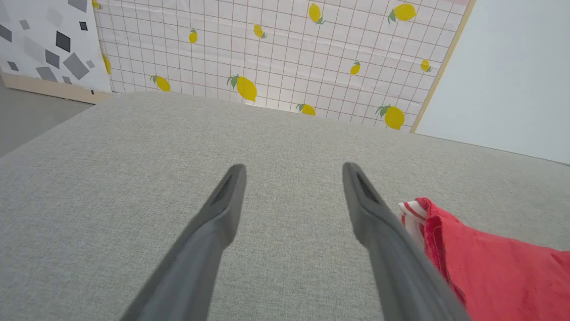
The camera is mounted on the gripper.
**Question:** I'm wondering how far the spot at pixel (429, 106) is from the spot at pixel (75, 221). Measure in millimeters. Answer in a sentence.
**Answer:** I get 1235 mm.

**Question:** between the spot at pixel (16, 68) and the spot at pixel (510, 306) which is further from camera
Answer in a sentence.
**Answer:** It would be the spot at pixel (16, 68).

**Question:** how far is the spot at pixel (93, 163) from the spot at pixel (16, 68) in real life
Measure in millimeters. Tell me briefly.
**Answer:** Estimated: 1271 mm.

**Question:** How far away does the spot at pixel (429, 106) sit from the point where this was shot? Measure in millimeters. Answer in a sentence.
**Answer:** I'd estimate 1077 mm.

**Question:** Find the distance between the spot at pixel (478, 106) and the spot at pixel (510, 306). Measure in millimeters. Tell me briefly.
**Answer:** Around 1174 mm.

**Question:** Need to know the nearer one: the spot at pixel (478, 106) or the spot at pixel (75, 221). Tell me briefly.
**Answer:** the spot at pixel (75, 221)

